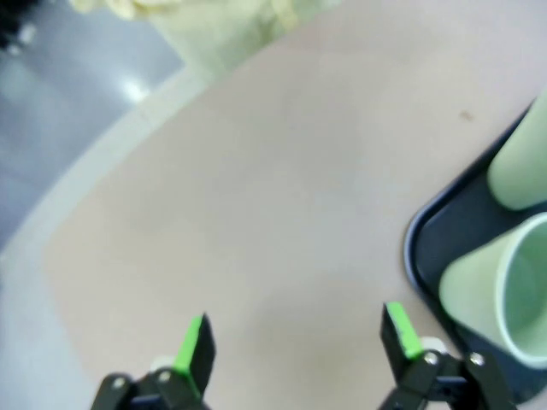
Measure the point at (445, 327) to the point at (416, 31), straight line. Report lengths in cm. My estimate is 36.1 cm.
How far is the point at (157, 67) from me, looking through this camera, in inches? That's 62.3 in.
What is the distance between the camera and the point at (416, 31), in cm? The camera is 33.4 cm from the point at (416, 31).
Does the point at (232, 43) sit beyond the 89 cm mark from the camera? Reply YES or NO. NO
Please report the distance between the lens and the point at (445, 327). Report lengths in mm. Estimated at 256 mm.
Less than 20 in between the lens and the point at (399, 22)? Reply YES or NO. YES
